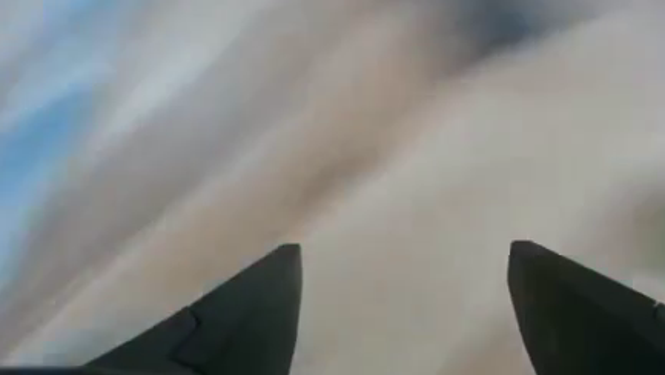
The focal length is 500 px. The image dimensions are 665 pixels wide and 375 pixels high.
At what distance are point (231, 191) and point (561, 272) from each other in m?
0.163

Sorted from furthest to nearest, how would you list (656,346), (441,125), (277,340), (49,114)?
(441,125), (49,114), (277,340), (656,346)

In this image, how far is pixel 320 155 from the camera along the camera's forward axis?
231mm

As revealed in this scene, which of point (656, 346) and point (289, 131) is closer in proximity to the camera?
point (656, 346)

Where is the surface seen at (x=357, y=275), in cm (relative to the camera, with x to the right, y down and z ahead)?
(1.2, 4.0, 23.1)

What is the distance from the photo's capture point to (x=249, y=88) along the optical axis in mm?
227

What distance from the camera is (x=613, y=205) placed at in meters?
0.254

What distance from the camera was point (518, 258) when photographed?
100 millimetres

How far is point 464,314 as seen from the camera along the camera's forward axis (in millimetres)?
238

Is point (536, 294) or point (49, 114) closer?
point (536, 294)

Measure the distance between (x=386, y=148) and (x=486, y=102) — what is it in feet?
0.191

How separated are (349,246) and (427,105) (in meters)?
0.078

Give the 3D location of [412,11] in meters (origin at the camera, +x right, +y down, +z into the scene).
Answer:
(0.040, -0.087, 0.240)

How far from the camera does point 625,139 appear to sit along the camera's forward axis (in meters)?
0.258

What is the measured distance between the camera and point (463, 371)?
0.778 ft

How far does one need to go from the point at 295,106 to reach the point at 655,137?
0.198 meters

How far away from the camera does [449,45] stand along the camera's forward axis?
0.798ft

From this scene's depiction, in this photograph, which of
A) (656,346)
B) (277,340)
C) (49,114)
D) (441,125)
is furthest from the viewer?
(441,125)

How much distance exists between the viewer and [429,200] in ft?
0.782

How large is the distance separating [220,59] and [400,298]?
0.138 m

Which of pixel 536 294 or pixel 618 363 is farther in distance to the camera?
pixel 536 294

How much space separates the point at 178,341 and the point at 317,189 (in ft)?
0.546

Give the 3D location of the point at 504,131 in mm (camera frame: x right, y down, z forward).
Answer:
(88, -29, 246)
